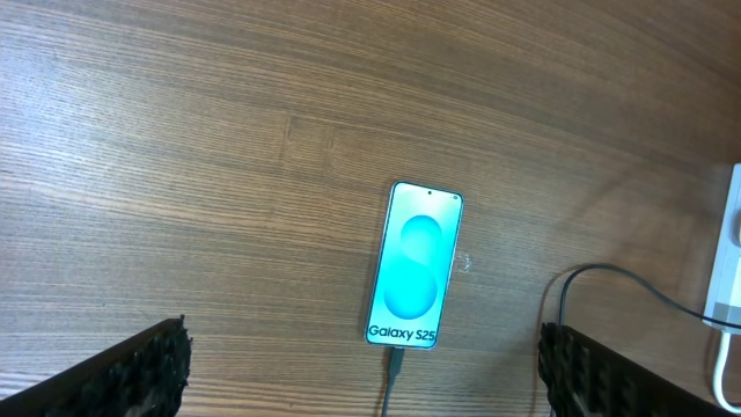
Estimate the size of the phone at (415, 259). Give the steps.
Real span ≈ 14.6 cm
Opposite edges: (400, 346), (429, 187)
Span in the image = sqrt((429 - 400)^2 + (346 - 187)^2) = 162 px
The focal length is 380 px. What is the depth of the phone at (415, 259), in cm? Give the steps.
Distance = focal length * real span / span in the image = 380 * 14.6 / 162 = 34.2 cm
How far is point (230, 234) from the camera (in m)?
0.30
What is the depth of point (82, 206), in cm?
27.2
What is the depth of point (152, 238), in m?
0.29
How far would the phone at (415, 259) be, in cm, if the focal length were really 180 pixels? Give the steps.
Distance = focal length * real span / span in the image = 180 * 14.6 / 162 = 16.2 cm
